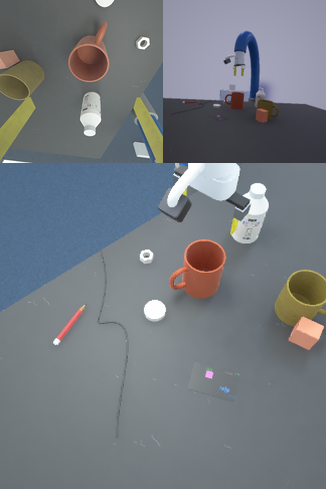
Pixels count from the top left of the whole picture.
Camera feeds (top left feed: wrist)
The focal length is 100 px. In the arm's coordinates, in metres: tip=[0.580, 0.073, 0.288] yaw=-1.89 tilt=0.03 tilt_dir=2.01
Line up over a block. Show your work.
Block: pixel (2, 60)
Where the gripper would land: (92, 48)
Error right in the image ≈ -0.212 m
Error up in the image ≈ -0.017 m
Image right, in the arm's axes = (cos(yaw), sin(yaw)) = (cos(-1.89), sin(-1.89)) = (-0.314, -0.949)
Image up, in the arm's axes = (-sin(yaw), cos(yaw)) = (0.949, -0.314)
Move = error right * image right + error up * image up = -0.212 * (-0.314, -0.949) + (-0.017) * (0.949, -0.314) = (0.050, 0.207) m
Goal = tip + move = (0.580, 0.073) + (0.050, 0.207) = (0.630, 0.280) m
Distance to move = sqrt(0.050^2 + 0.207^2) = 0.213 m
Lined up already (within 0.02 m)? 0.213 >= 0.02, so no
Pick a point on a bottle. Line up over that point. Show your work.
Bottle: pixel (90, 113)
Where the gripper would land: (92, 48)
Error right in the image ≈ -0.002 m
Error up in the image ≈ -0.150 m
Image right, in the arm's axes = (cos(yaw), sin(yaw)) = (cos(-1.89), sin(-1.89)) = (-0.314, -0.949)
Image up, in the arm's axes = (-sin(yaw), cos(yaw)) = (0.949, -0.314)
Move = error right * image right + error up * image up = -0.002 * (-0.314, -0.949) + (-0.150) * (0.949, -0.314) = (-0.142, 0.049) m
Goal = tip + move = (0.580, 0.073) + (-0.142, 0.049) = (0.438, 0.122) m
Distance to move = sqrt((-0.142)^2 + 0.049^2) = 0.150 m
Lined up already (within 0.02 m)? 0.150 >= 0.02, so no
